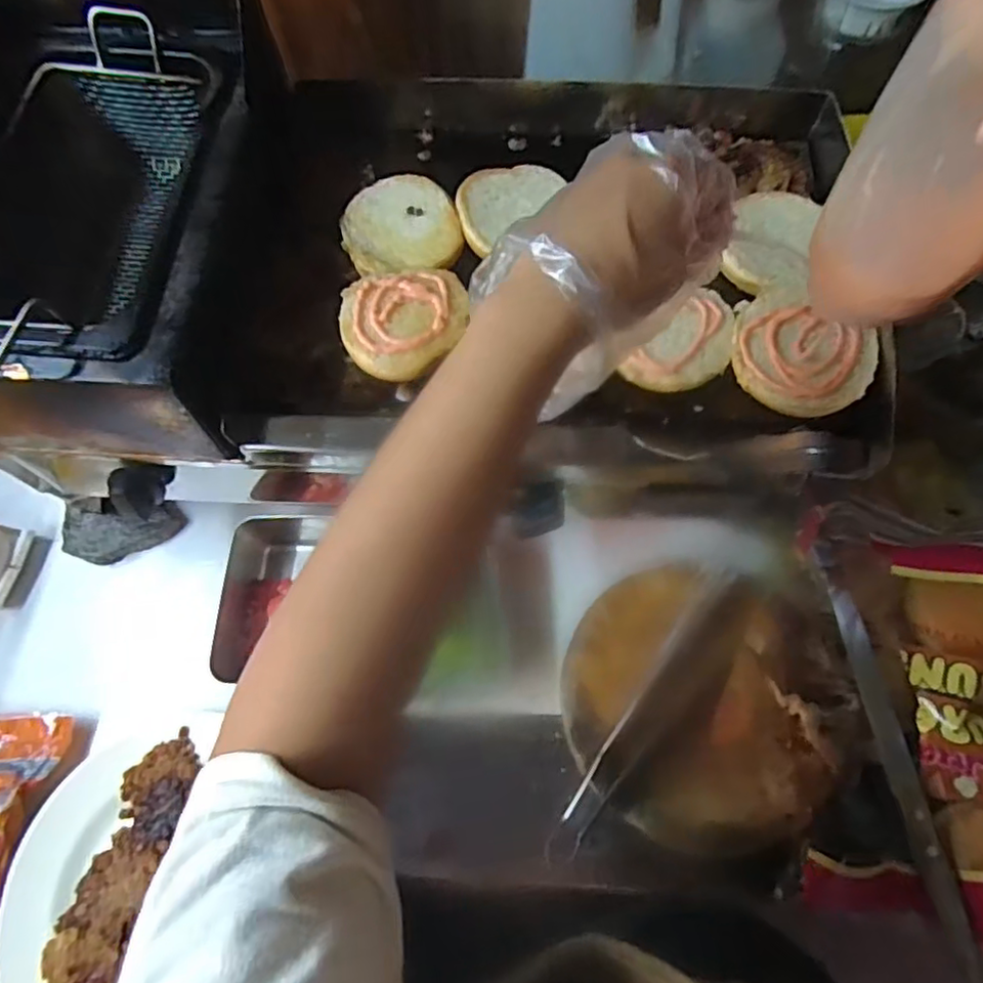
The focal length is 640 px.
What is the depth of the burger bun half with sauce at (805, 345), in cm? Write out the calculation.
Opposite edges: (732, 350), (879, 350)
Physical size: about 9.5 cm
Size in the image = 879 - 732 = 147 px
Depth = focal length * physical size / size in the image = 640 * 9.5 / 147 = 41.4 cm
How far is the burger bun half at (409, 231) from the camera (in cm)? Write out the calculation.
Opposite edges: (339, 225), (460, 225)
Physical size: about 9.1 cm
Size in the image = 460 - 339 = 121 px
Depth = focal length * physical size / size in the image = 640 * 9.1 / 121 = 48.1 cm
